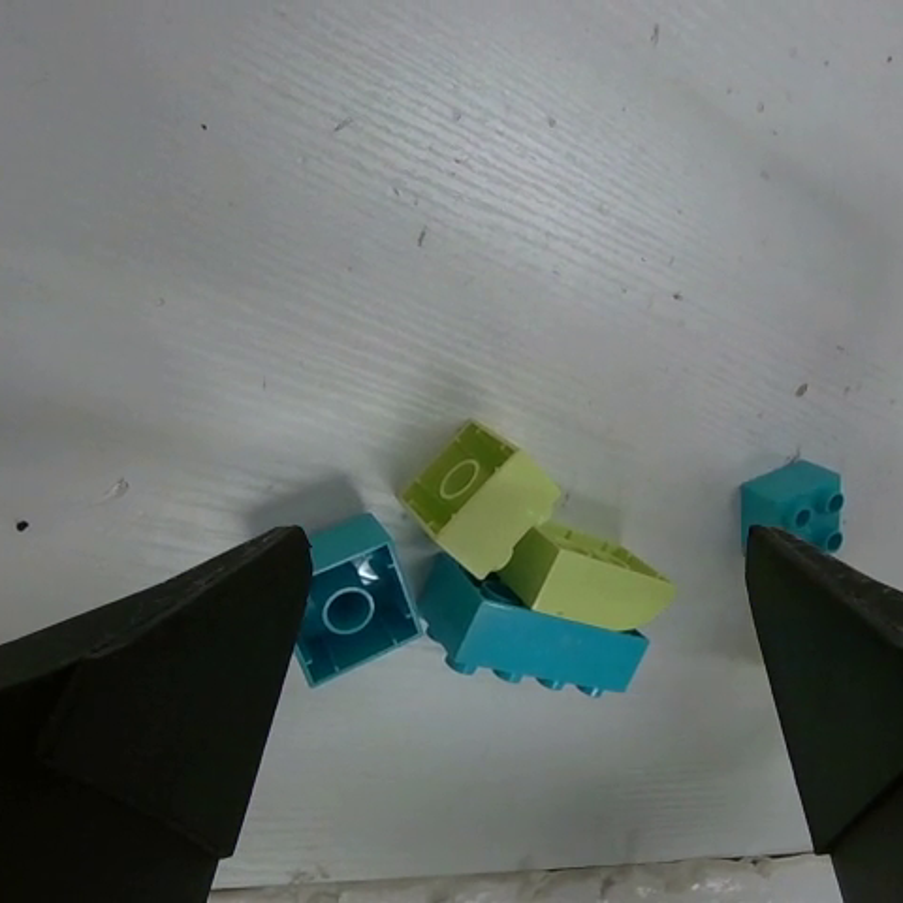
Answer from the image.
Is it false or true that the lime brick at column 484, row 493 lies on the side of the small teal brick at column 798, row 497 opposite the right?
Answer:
True.
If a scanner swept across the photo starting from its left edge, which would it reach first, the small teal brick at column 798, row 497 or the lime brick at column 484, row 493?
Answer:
The lime brick.
